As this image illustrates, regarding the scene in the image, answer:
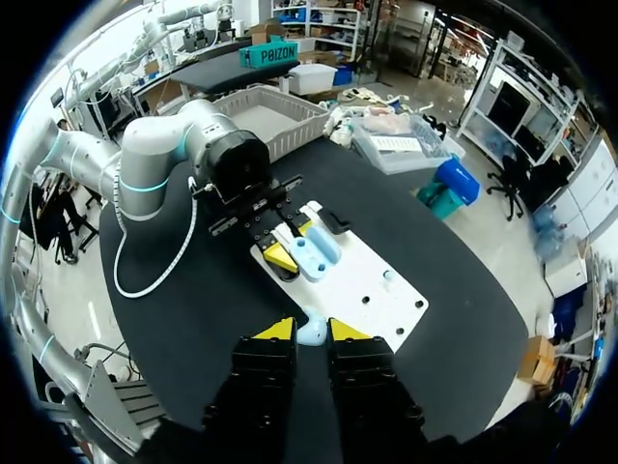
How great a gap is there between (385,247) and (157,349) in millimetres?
478

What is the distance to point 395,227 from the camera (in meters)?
0.390

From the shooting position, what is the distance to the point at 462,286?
337mm

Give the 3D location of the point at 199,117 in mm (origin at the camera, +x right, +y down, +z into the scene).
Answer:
(-185, -204, 247)

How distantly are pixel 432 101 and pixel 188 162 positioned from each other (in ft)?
13.304

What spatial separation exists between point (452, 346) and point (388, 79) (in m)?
4.416

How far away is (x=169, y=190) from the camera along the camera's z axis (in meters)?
0.412

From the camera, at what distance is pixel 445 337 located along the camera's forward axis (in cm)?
29.1

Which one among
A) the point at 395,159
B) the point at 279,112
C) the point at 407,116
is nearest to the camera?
the point at 279,112

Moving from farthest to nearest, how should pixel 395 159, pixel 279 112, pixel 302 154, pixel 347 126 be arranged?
pixel 347 126 → pixel 395 159 → pixel 279 112 → pixel 302 154

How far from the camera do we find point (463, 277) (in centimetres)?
34.6

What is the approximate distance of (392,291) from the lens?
1.059ft

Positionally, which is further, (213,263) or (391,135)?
(391,135)

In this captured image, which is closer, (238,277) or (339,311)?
(339,311)

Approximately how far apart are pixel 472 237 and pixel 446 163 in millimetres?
723

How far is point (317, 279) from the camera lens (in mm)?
205

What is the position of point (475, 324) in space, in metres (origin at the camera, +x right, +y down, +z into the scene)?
(0.339, 0.171, 0.300)

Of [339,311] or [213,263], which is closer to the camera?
[339,311]

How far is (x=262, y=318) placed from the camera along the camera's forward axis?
0.991 feet

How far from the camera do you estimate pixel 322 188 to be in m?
0.424

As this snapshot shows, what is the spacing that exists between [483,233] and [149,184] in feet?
6.796

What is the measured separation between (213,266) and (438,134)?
128.9cm

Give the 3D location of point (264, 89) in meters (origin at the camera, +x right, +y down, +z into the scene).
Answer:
(-0.169, -0.526, 0.540)
